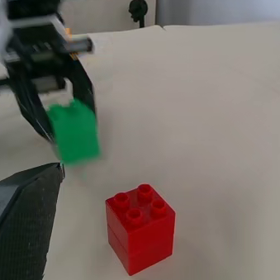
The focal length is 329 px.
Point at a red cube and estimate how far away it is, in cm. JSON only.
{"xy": [140, 227], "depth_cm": 19.1}
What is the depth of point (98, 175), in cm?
28.3
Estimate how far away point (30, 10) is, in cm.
25.2
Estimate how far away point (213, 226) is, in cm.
24.3
